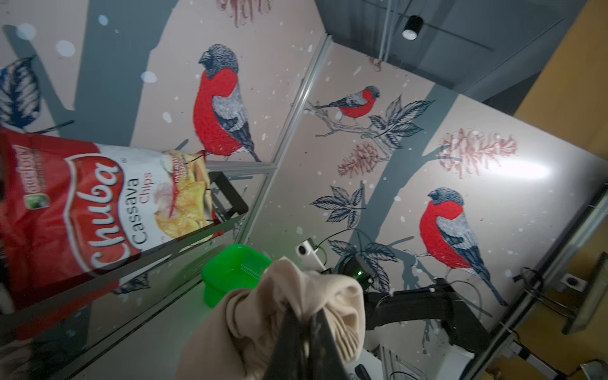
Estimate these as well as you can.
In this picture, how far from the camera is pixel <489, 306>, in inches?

30.4 inches

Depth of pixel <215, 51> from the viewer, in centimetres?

44.3 centimetres

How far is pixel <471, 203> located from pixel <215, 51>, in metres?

0.893 metres

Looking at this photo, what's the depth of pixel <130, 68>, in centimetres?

32.2 centimetres

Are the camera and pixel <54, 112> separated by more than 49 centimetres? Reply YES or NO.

NO

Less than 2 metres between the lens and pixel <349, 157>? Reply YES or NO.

YES

